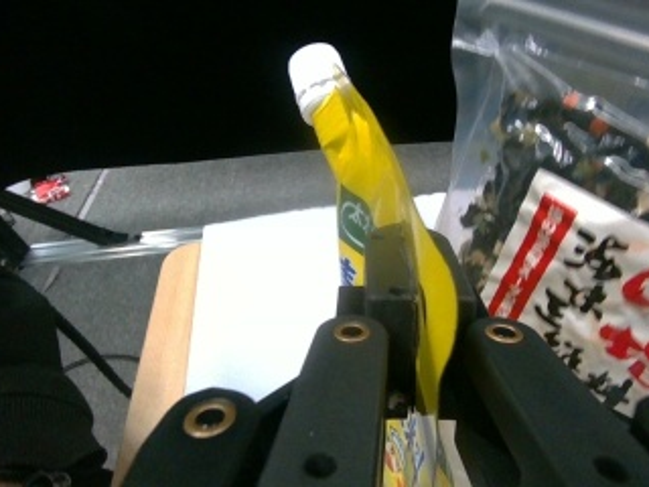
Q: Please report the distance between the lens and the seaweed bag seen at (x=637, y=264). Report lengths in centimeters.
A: about 13.3 cm
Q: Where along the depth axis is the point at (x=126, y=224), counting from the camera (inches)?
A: about 56.6 in
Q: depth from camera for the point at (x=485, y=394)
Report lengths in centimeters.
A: about 6.4 cm
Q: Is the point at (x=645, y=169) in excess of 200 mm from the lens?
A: no
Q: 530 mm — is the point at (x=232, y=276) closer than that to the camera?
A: yes
